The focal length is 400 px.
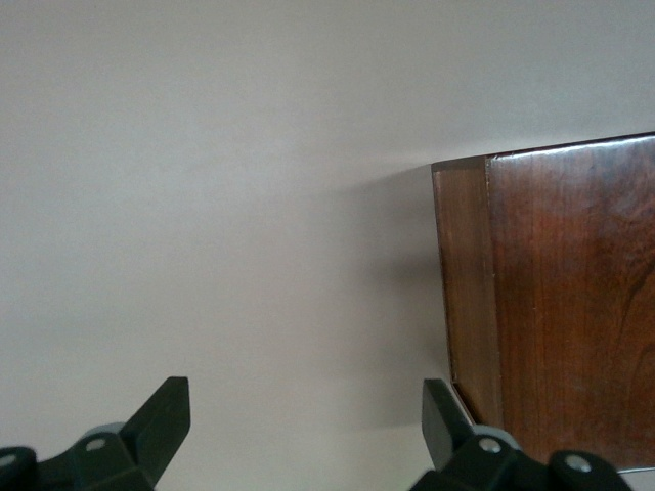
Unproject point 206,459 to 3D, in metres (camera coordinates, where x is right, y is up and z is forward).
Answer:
(-0.207, -0.349, 0.655)

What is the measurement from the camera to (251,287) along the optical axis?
60.3cm

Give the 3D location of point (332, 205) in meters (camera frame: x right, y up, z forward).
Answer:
(0.002, 0.065, 0.579)

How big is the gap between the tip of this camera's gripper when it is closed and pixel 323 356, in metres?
0.467

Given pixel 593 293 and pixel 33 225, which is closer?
pixel 593 293

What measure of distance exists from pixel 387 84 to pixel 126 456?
54.6 centimetres

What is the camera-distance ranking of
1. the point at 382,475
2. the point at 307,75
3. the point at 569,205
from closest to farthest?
the point at 569,205
the point at 307,75
the point at 382,475

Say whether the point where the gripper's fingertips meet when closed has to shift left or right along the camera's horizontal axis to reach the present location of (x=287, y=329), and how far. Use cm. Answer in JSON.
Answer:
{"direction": "left", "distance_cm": 5.7}

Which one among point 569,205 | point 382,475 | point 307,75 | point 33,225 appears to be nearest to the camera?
point 569,205

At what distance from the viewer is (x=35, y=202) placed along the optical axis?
1.922 feet

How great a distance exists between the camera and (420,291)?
59.9 centimetres

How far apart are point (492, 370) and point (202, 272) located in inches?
16.53

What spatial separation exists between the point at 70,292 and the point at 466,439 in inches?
26.13

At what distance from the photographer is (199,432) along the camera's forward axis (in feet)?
2.121

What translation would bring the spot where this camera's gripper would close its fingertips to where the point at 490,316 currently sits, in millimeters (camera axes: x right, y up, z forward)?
(173, -6, 239)

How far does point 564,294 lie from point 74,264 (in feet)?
2.153

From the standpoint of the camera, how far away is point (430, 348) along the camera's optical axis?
2.015ft

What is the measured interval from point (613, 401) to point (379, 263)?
0.319m

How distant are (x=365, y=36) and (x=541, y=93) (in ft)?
0.843

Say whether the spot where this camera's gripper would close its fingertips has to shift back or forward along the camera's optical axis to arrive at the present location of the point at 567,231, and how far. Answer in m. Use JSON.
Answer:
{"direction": "forward", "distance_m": 0.205}

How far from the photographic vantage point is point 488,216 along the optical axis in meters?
0.371

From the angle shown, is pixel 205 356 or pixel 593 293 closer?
pixel 593 293

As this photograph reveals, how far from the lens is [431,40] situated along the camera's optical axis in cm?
53.9

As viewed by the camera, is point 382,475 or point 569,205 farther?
point 382,475

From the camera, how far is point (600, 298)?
1.246 ft

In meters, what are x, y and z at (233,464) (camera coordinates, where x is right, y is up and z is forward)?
(-0.161, -0.359, 0.656)

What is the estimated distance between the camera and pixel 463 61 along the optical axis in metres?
0.542
